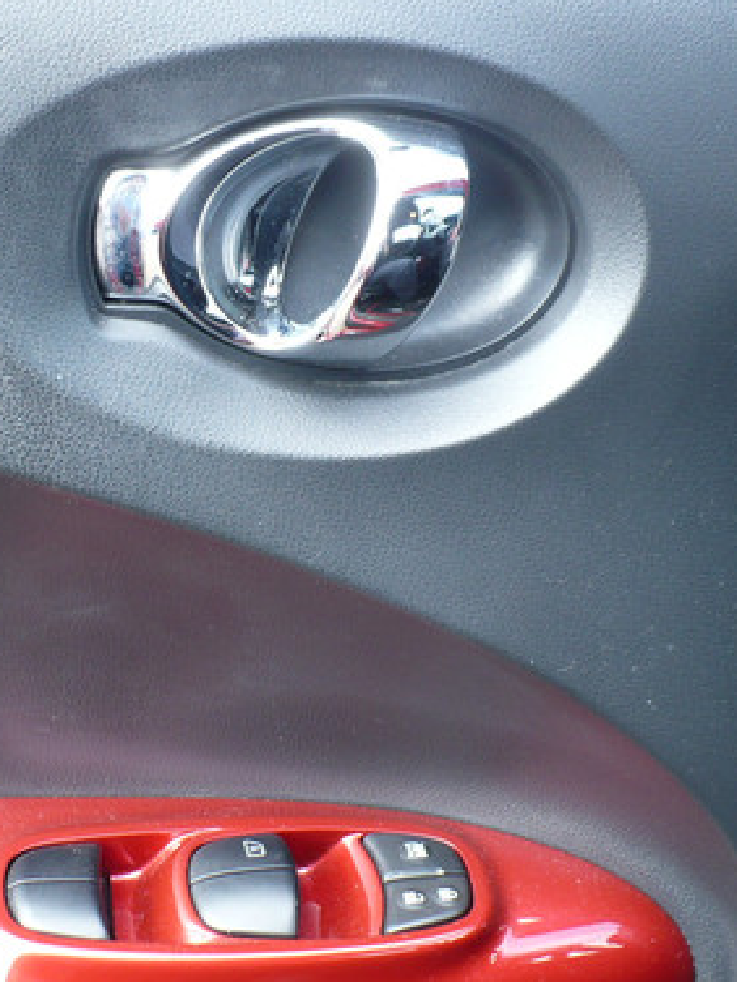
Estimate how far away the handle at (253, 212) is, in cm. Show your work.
Edge pixels: (92, 235), (461, 235)
Physical size ≈ 11.9 cm
Size in the image = 461 - 92 = 369 px
Focal length ≈ 1790 px
Depth = focal length * physical size / size in the image = 1790 * 11.9 / 369 = 57.7 cm
